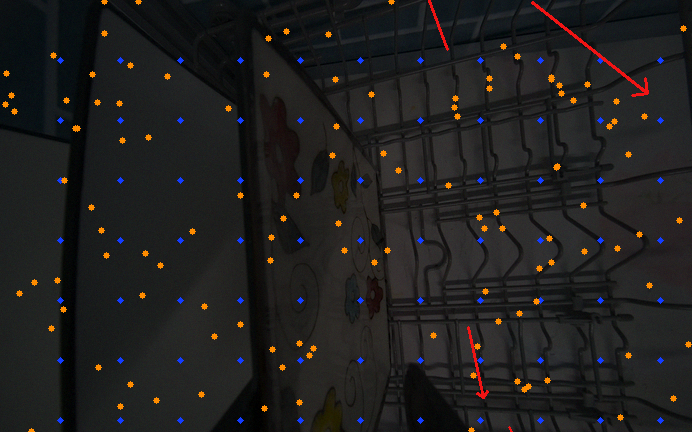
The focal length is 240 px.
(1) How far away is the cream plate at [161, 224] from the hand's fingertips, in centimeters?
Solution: 11.1cm
